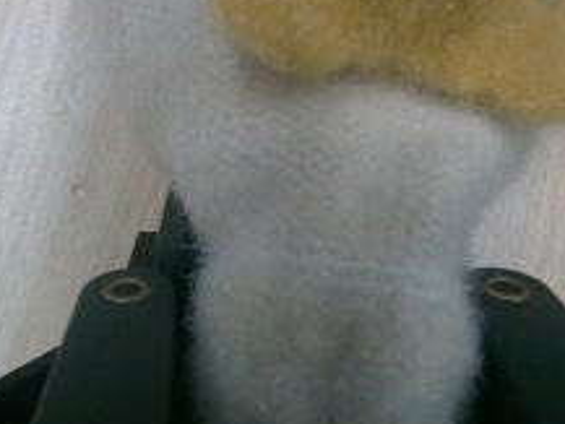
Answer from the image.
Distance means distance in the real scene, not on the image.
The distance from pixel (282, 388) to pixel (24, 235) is 6.8 centimetres.
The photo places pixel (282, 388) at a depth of 6.7 centimetres.
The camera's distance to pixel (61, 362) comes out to 6.3 centimetres.
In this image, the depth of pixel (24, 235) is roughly 10.9 centimetres.
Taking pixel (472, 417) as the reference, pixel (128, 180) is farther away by 4.4 centimetres.
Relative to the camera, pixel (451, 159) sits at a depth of 7.1 centimetres.
